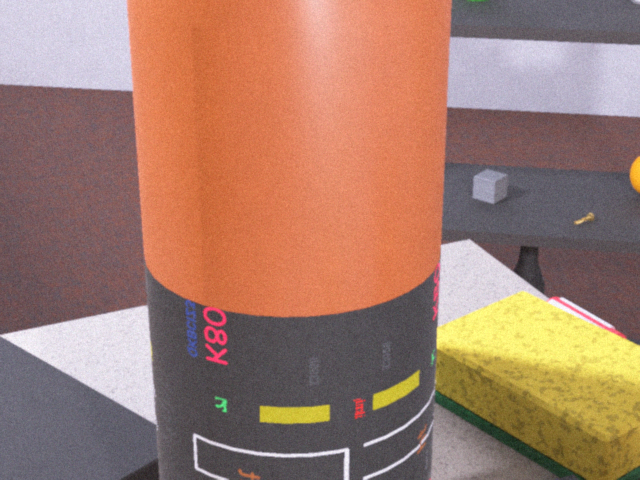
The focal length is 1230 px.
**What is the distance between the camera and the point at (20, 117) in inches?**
128.6 inches

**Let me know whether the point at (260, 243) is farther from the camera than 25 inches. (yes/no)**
no

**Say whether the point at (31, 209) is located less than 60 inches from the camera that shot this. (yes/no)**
no

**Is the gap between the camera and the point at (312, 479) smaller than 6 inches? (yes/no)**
no

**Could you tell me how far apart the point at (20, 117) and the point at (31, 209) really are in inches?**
24.9 inches

